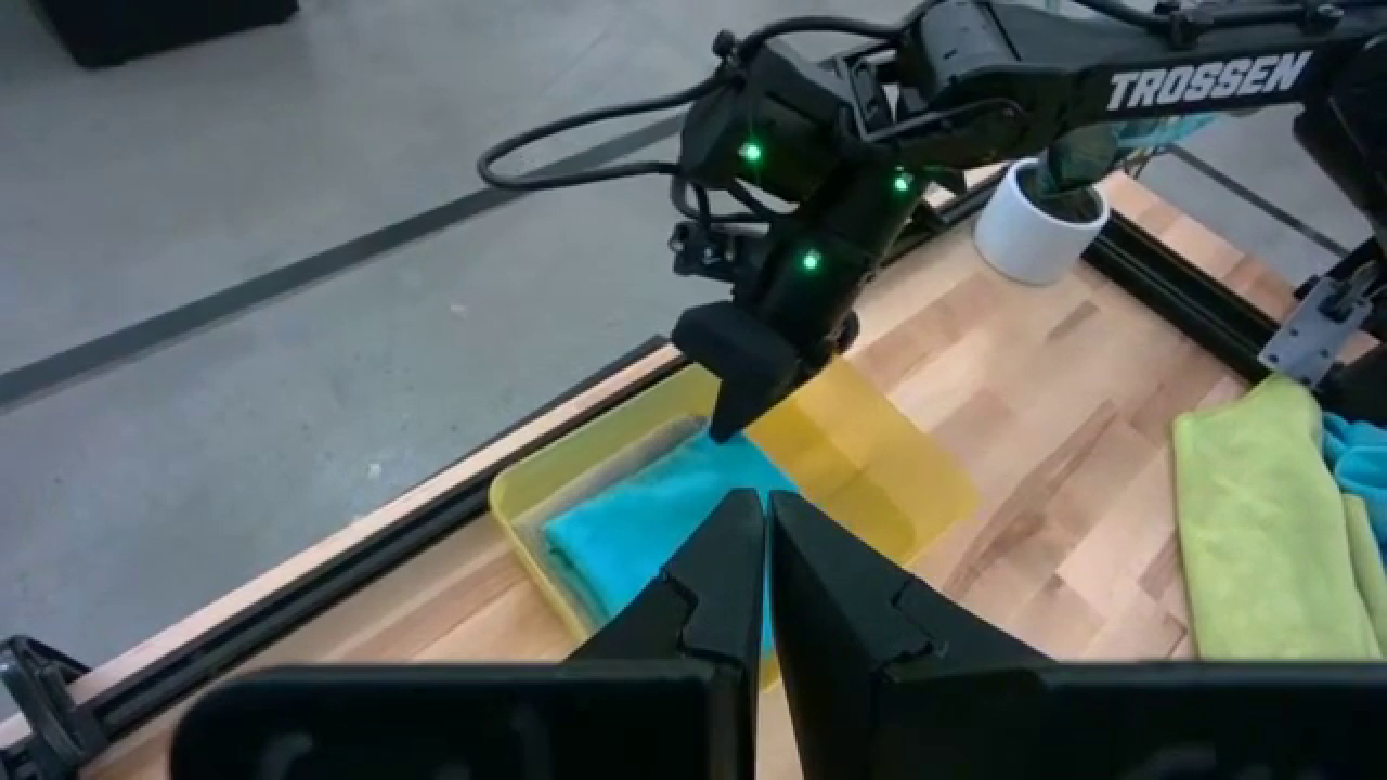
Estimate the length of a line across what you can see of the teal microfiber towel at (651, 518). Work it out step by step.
Actual size ≈ 14.7 cm
Opposite edges: (569, 577), (754, 446)
Apparent size = √((754 - 569)² + (577 - 446)²) = 227 px
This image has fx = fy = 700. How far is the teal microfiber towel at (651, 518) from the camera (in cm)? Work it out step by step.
Depth = focal length · actual size / apparent size = 700 · 14.7 / 227 = 45.3 cm
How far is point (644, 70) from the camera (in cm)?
228.3
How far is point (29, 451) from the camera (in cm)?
126.8
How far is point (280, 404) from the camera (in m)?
1.397
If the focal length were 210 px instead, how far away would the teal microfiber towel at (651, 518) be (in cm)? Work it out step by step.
Depth = focal length · actual size / apparent size = 210 · 14.7 / 227 = 13.6 cm
